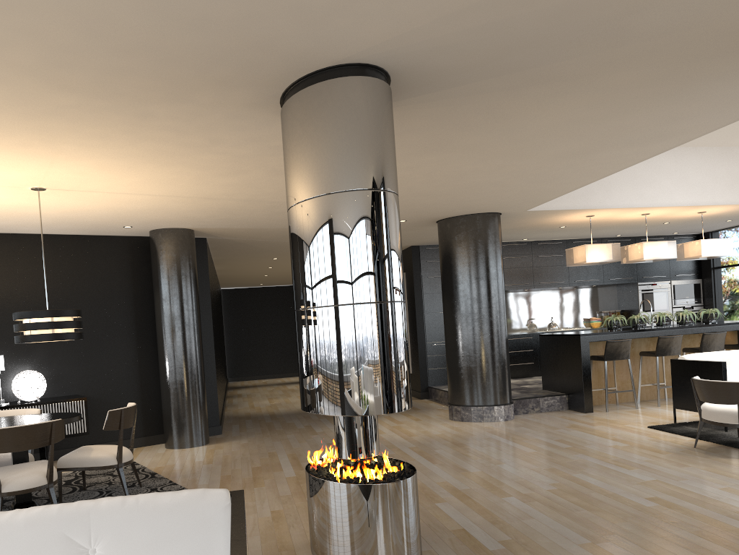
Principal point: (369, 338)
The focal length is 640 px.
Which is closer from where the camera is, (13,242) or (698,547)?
(698,547)

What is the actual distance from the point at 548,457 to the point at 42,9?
207 inches

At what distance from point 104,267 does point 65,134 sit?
13.7 feet

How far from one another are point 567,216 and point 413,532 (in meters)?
6.81

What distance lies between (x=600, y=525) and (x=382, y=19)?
322cm

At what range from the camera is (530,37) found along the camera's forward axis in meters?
3.15

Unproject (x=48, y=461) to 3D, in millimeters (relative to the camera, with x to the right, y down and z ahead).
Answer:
(-2469, 944, 4903)

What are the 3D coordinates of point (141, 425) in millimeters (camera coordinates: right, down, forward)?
(-2957, 1124, 8275)

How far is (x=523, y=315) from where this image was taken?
12.5 m

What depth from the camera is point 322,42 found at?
10.1 feet

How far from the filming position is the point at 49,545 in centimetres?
219

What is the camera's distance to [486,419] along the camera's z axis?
8.38 m

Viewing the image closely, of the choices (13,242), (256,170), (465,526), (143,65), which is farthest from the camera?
(13,242)

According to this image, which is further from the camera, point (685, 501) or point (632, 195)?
point (632, 195)

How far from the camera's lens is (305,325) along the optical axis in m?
3.60

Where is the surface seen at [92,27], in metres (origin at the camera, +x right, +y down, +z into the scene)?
(-1.21, -1.35, 2.77)

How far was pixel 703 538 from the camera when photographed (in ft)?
12.2

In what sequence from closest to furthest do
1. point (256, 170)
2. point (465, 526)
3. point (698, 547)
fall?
point (698, 547) → point (465, 526) → point (256, 170)

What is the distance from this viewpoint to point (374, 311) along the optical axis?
3.35 metres

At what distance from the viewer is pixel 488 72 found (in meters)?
3.57

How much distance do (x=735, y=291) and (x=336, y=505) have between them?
36.2ft

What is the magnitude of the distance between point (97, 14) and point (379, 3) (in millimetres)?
1186

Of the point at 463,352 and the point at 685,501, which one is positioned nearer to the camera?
the point at 685,501
